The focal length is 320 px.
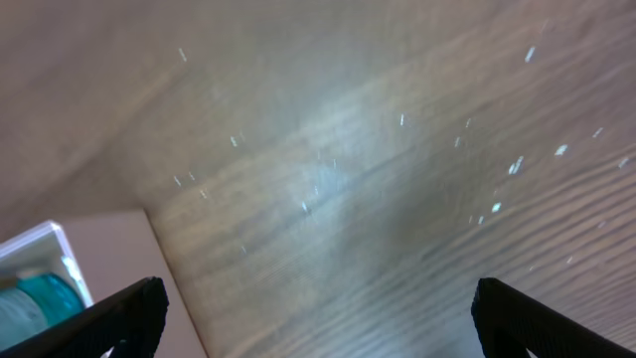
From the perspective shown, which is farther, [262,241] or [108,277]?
[262,241]

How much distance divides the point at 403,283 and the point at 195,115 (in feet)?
0.90

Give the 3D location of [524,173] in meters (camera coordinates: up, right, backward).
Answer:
(0.004, 0.190, -0.291)

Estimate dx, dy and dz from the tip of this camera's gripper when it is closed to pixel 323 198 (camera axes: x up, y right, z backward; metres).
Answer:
(0.014, 0.008, -0.226)

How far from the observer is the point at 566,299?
286 millimetres

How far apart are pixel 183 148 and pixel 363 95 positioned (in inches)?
7.75

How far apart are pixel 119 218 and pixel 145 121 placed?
0.11 m

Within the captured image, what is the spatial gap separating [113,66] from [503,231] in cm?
44.0

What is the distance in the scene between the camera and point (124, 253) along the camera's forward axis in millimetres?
298

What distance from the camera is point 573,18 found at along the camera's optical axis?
283 millimetres

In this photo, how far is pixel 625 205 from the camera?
278 millimetres

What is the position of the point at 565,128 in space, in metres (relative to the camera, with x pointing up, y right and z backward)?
(0.044, 0.224, -0.285)

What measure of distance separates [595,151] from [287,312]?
32.2cm

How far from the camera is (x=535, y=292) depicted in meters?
0.29

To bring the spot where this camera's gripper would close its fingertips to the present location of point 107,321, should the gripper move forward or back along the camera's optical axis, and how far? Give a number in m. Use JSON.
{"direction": "back", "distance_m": 0.024}

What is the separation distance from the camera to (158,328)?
3.69 inches

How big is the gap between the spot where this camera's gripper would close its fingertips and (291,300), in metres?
0.25

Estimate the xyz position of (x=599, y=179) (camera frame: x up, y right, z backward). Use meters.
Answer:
(-0.002, 0.251, -0.281)

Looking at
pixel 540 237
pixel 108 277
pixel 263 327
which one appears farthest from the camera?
pixel 263 327

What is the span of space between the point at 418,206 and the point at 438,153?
0.05m

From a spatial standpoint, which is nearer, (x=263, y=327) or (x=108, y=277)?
(x=108, y=277)

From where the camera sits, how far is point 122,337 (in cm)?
7.7

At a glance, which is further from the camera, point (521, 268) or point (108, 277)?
point (521, 268)

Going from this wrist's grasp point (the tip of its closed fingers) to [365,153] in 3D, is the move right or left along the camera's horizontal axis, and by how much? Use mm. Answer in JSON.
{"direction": "right", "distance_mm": 49}

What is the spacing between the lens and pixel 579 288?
0.934ft

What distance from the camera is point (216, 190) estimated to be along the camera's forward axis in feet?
1.11

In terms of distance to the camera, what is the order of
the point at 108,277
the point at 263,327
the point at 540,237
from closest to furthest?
1. the point at 108,277
2. the point at 540,237
3. the point at 263,327
